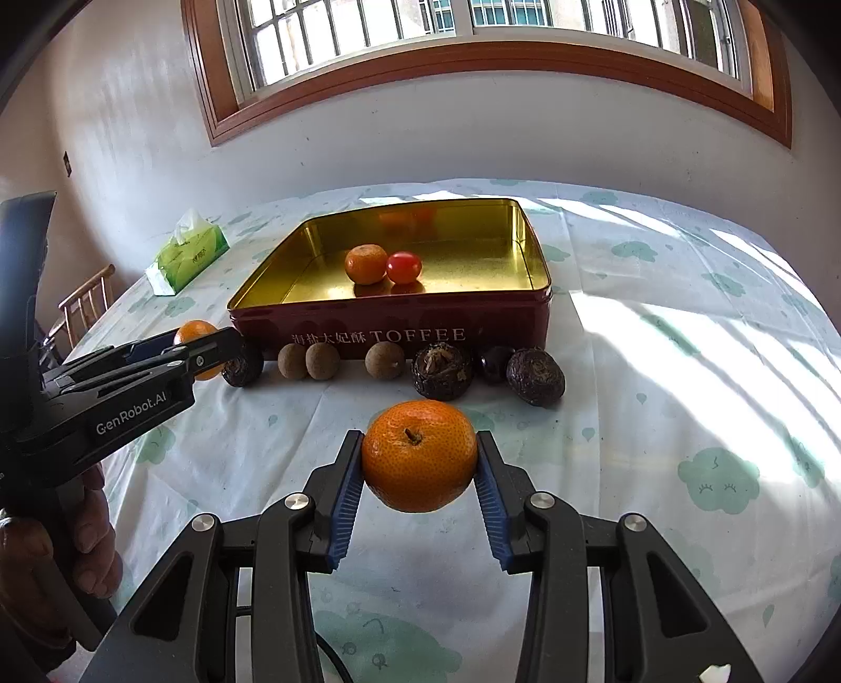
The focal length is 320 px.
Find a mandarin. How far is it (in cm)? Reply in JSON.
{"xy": [419, 454], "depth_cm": 9.6}
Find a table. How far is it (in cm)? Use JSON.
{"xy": [656, 368], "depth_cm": 17.8}
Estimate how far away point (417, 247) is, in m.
0.338
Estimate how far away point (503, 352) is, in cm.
18.5
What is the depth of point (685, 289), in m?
0.231
